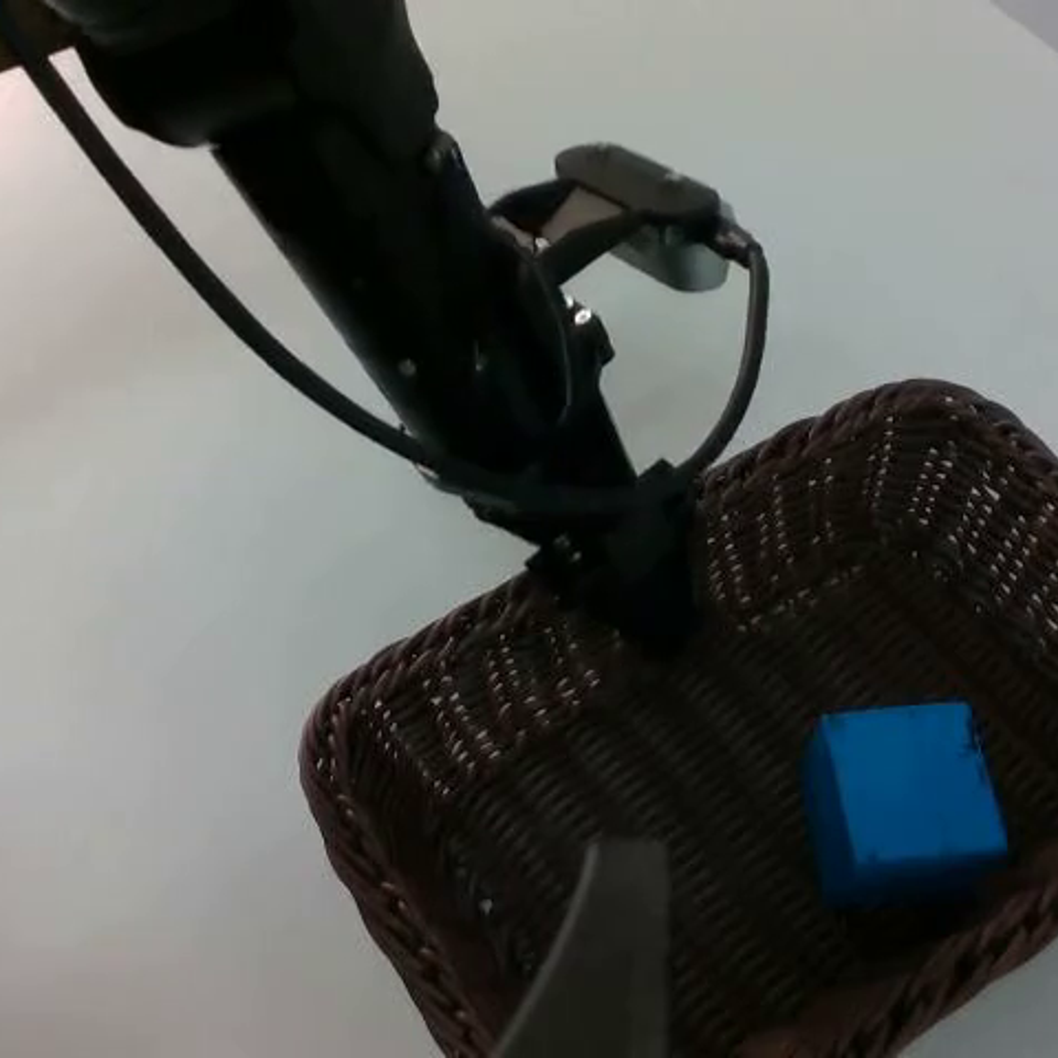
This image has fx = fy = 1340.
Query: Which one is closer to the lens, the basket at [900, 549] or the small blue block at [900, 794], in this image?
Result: The small blue block is in front.
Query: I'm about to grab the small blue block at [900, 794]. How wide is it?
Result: About 6 cm.
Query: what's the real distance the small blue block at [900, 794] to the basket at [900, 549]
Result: Just about 14 cm.
